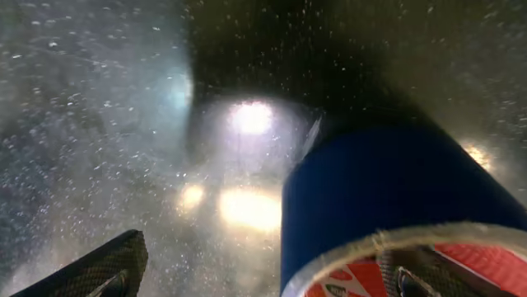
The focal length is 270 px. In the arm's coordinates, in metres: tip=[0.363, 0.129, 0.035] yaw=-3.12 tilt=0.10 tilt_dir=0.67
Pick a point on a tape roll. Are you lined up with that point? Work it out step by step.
Tape roll: pixel (394, 198)
Where the gripper would land: (268, 186)
Offset right in the picture: about 0.035 m
Offset up in the picture: about 0.032 m (measured parallel to the ground, though from here the point appears below the landing spot)
Picture right, in the arm's axes = (cos(yaw), sin(yaw)) = (cos(-3.12), sin(-3.12)) = (-1.000, -0.022)
Picture up, in the arm's axes = (-sin(yaw), cos(yaw)) = (0.022, -1.000)
Move = offset right * picture right + offset up * picture up = 0.035 * (-1.000, -0.022) + 0.032 * (0.022, -1.000) = (-0.034, -0.033) m
Goal = tip + move = (0.363, 0.129) + (-0.034, -0.033) = (0.329, 0.096) m
Distance to move = sqrt((-0.034)^2 + (-0.033)^2) = 0.047 m
Lined up (within 0.02 m)? 0.047 >= 0.02, so no
